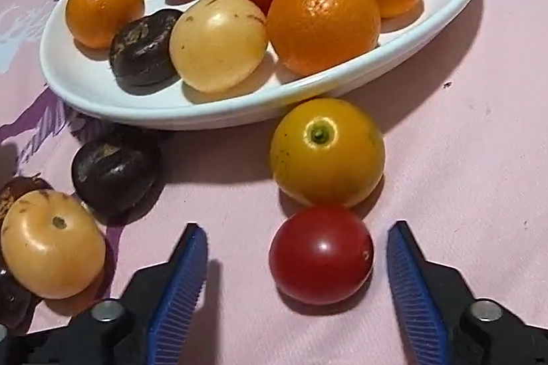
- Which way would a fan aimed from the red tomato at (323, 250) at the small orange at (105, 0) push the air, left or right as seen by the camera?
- left
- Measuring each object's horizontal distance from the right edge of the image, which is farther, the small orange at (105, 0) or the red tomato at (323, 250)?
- the small orange
